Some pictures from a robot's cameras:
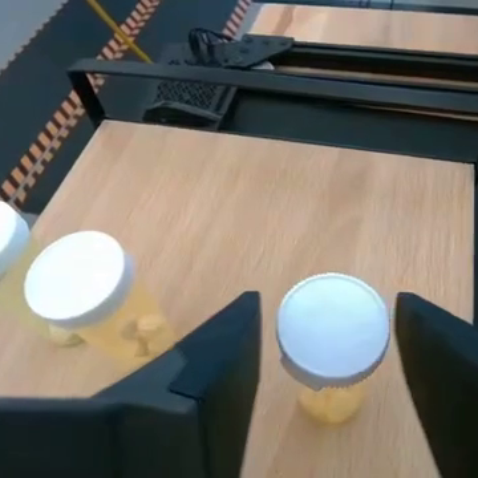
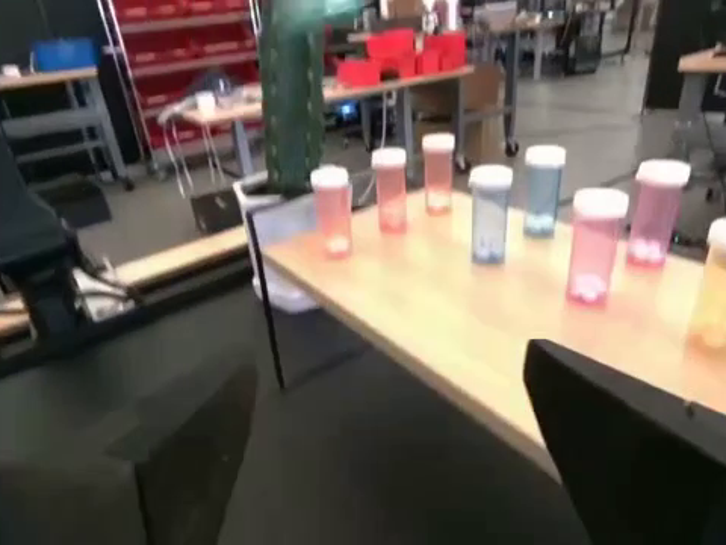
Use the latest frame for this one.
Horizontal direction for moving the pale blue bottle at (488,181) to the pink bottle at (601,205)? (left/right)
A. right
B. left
A
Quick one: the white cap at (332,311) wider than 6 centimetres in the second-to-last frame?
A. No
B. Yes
A
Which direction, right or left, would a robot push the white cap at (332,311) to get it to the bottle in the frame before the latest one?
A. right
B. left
B
